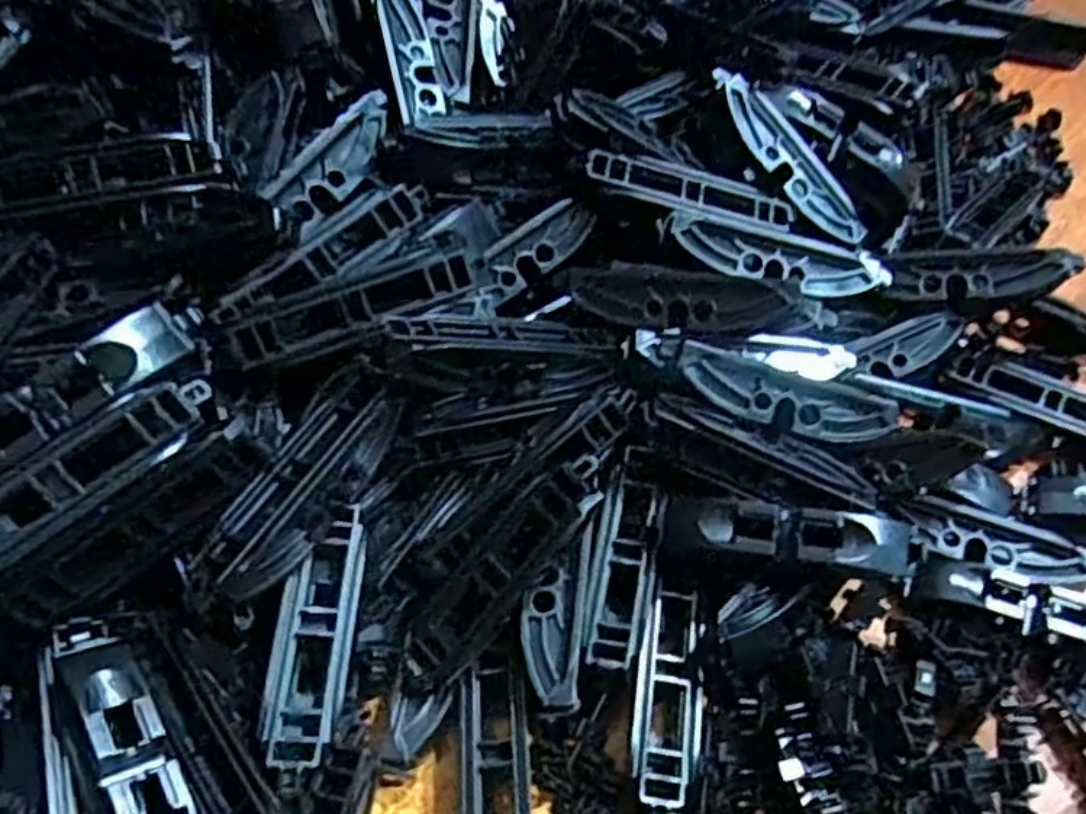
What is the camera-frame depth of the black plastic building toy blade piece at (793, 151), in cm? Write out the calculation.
Edge pixels: (714, 70), (859, 245)
Actual size across the view ≈ 8.3 cm
Size in pixels = √((859 − 714)² + (245 − 70)²) = 227 px
Focal length ≈ 840 px
Distance from the camera = focal length × actual size / size in pixels = 840 × 8.3 / 227 = 30.7 cm
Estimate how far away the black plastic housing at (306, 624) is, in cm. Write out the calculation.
Edge pixels: (338, 518), (294, 771)
Actual size across the view ≈ 7.1 cm
Size in pixels = √((338 − 294)² + (771 − 518)²) = 257 px
Distance from the camera = focal length × actual size / size in pixels = 840 × 7.1 / 257 = 23.2 cm
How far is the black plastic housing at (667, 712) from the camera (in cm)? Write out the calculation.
Edge pixels: (675, 592), (661, 809)
Actual size across the view ≈ 6.5 cm
Size in pixels = √((675 − 661)² + (809 − 592)²) = 217 px
Distance from the camera = focal length × actual size / size in pixels = 840 × 6.5 / 217 = 25.2 cm
